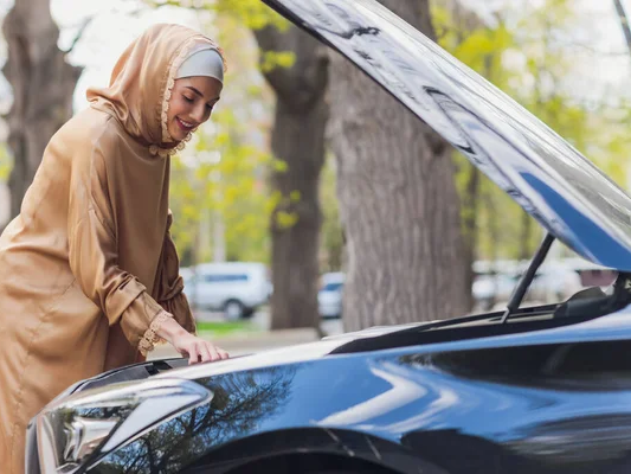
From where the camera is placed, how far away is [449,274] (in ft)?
20.9

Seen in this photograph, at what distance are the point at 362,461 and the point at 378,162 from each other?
4.29 m

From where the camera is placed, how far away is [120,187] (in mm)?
3083

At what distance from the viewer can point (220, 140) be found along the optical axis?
17327 mm

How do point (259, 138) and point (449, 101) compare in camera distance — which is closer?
point (449, 101)

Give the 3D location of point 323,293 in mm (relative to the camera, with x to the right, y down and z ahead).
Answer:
(276, 1876, 33943)

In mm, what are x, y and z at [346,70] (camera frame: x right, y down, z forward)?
(190, -1026, 6280)

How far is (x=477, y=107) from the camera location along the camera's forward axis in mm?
2174

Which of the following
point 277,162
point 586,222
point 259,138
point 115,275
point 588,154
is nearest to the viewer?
point 586,222

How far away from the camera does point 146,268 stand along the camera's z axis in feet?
10.6

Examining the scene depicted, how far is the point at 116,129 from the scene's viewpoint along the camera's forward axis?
3068mm

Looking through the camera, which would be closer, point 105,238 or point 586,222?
point 586,222

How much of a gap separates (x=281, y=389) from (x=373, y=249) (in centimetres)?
420

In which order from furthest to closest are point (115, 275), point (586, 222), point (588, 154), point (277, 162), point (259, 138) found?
1. point (259, 138)
2. point (588, 154)
3. point (277, 162)
4. point (115, 275)
5. point (586, 222)

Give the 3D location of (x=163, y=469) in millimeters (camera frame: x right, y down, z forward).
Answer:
(-317, 487, 2126)

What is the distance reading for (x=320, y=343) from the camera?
2309mm

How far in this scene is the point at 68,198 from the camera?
3.12 m

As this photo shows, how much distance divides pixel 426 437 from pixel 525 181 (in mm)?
545

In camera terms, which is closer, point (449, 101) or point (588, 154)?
point (449, 101)

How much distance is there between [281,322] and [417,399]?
53.0 ft

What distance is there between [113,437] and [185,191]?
66.3ft

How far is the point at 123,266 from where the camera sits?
10.4 ft

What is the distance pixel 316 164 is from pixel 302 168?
26 centimetres
